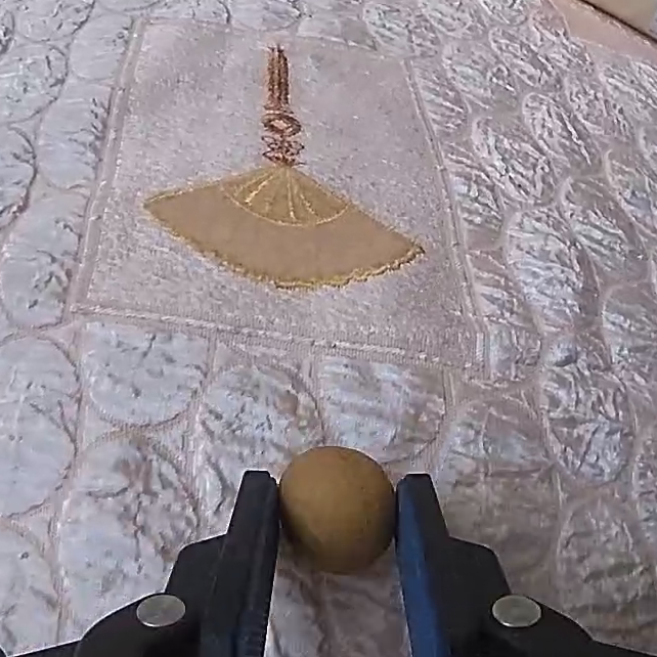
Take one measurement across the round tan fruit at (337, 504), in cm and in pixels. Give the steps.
True span ≈ 2.5 cm
Edge pixels: (337, 446), (337, 573)
Span in the image = 573 − 446 = 127 px
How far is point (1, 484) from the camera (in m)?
0.12
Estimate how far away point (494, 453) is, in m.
0.15
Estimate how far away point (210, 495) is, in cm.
13.1
